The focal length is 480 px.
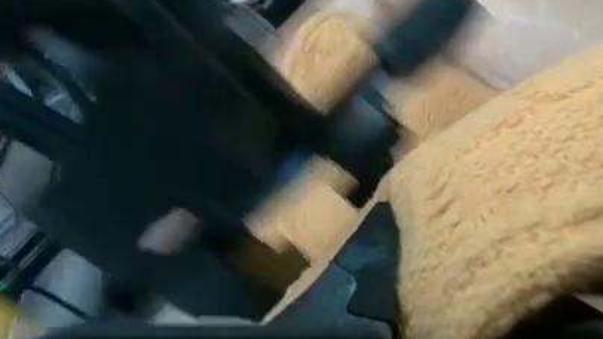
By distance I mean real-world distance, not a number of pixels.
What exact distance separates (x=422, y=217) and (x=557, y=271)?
2.4cm

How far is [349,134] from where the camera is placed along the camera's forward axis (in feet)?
0.516

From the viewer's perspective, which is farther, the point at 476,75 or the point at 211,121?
the point at 476,75

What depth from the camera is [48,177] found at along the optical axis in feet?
0.393

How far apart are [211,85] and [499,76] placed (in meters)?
0.200

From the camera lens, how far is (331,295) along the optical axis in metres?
0.064

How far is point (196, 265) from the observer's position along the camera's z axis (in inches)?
6.37

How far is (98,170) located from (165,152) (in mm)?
15

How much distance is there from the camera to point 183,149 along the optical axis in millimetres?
122

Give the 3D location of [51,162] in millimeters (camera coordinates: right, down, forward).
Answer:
(-57, -2, 119)

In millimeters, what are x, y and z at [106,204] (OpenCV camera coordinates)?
(-46, 8, 124)

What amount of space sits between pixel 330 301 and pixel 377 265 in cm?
1.2

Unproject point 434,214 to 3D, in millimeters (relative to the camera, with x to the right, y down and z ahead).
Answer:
(22, 7, 77)

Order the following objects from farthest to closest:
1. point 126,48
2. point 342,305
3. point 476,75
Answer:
point 476,75, point 126,48, point 342,305

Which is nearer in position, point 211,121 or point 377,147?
point 211,121

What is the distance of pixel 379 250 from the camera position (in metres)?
0.076

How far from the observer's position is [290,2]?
1.606 feet

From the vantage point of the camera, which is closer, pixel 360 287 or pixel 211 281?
pixel 360 287

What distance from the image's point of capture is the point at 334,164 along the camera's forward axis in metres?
0.158

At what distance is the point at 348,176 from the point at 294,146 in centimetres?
2.0

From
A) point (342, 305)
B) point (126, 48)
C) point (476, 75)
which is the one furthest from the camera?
point (476, 75)

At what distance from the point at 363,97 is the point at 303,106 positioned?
20 mm

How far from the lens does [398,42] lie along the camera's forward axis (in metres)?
0.143
